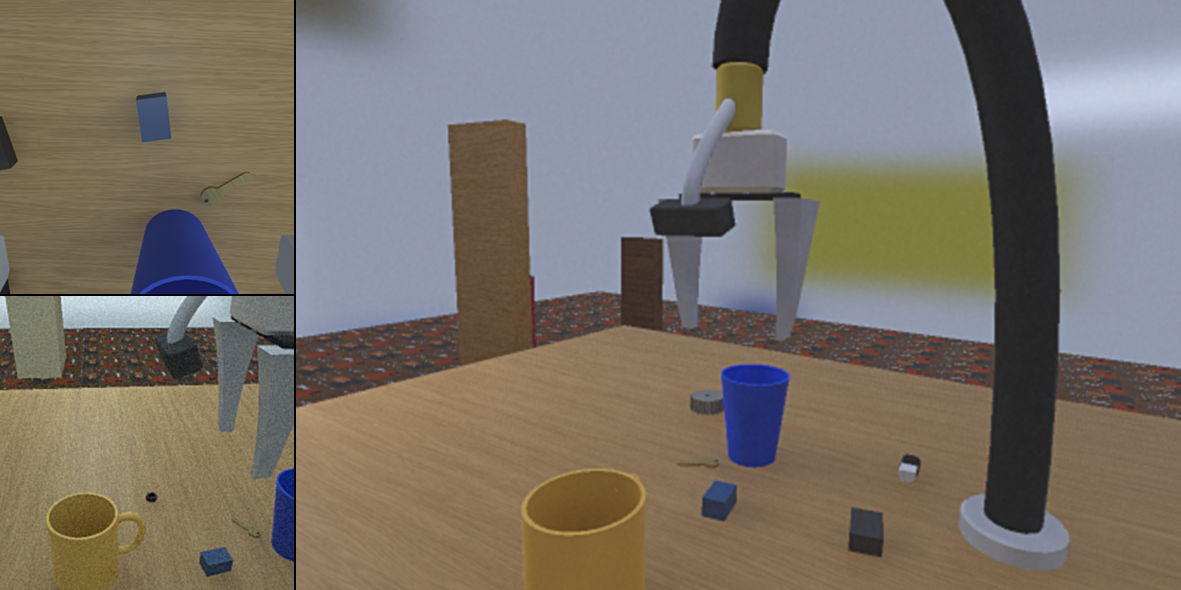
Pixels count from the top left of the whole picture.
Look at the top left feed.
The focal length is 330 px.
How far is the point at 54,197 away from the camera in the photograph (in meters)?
0.31

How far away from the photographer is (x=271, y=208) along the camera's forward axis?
31.0 cm

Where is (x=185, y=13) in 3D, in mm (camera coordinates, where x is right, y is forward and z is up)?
(29, 256, 102)

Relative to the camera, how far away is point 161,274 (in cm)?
21.4

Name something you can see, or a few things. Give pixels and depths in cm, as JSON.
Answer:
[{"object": "block", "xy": [153, 116], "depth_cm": 26.1}, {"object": "key", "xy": [218, 191], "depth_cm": 30.1}]

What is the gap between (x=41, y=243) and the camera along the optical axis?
1.060 ft

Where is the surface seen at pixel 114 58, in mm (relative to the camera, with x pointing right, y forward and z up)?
(-27, 266, 71)

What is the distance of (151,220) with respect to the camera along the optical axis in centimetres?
31.0

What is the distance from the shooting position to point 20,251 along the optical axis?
326 millimetres

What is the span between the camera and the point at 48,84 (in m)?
0.27

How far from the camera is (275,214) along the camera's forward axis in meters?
0.31
